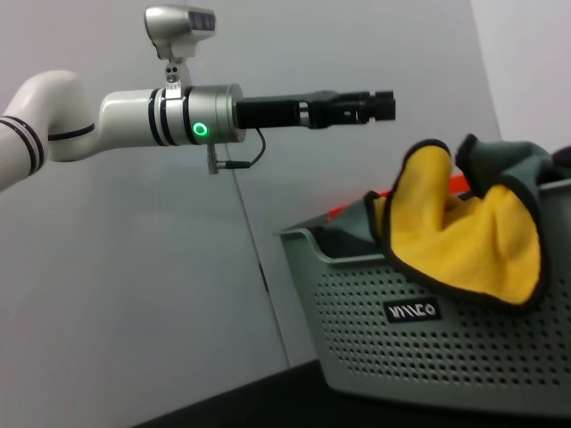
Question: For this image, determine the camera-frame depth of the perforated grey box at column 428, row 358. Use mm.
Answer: 494 mm.

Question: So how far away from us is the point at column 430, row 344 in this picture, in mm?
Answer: 486 mm.

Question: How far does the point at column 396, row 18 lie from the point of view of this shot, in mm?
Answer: 733 mm.

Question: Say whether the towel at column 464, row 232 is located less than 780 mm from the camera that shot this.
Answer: Yes.

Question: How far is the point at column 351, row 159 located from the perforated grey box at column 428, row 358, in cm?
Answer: 31.9 cm.

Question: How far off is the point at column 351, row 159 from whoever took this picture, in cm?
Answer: 73.3 cm.

